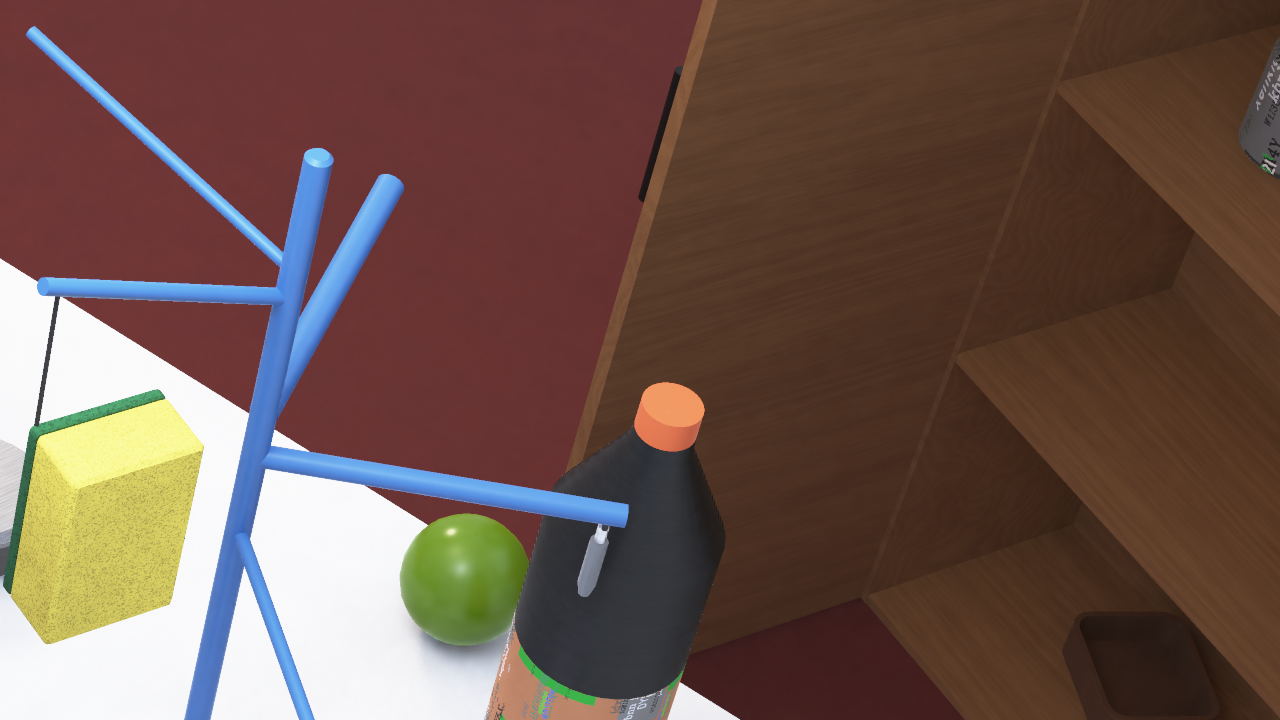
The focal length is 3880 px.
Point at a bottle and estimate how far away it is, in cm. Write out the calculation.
Pixel: (635, 589)
Endpoints: (536, 538), (710, 589)
Apparent size = √((710 - 536)² + (589 - 538)²) = 181 px
Physical size ≈ 8.6 cm
Distance from the camera = focal length · physical size / apparent size = 3880 · 8.6 / 181 = 184.4 cm
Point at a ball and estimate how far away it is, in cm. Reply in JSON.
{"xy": [463, 579], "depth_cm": 205.1}
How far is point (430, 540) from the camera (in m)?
2.065
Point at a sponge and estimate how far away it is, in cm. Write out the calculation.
Pixel: (102, 515)
Endpoints: (83, 632), (123, 399)
Apparent size = √((123 - 83)² + (632 - 399)²) = 236 px
Physical size ≈ 10.9 cm
Distance from the camera = focal length · physical size / apparent size = 3880 · 10.9 / 236 = 179.2 cm
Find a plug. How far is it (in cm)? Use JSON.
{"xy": [593, 562], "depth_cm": 179.9}
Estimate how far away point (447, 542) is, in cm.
205.9
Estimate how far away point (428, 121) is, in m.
3.630
